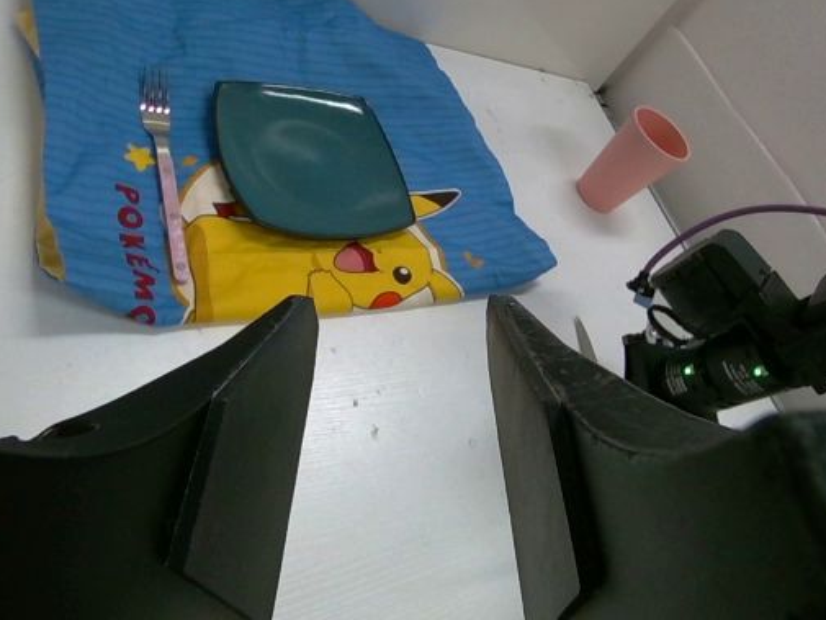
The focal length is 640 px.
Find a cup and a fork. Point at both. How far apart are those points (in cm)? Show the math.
Cup: pixel (645, 149), depth ≈ 75.0 cm
Fork: pixel (154, 105), depth ≈ 55.6 cm
Gap in the image plane ≈ 49.5 cm
Depth gap = 75.0 − 55.6 = 19.4 cm
Total distance = √(gap in the image plane² + depth gap²) = √(49.5² + 19.4²) = 53.2 cm
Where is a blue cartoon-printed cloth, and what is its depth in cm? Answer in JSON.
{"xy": [112, 22], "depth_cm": 56.5}
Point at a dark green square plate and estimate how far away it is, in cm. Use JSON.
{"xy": [311, 166], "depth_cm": 59.8}
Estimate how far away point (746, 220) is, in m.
0.889
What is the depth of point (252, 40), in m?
0.648
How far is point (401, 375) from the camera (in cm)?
53.8
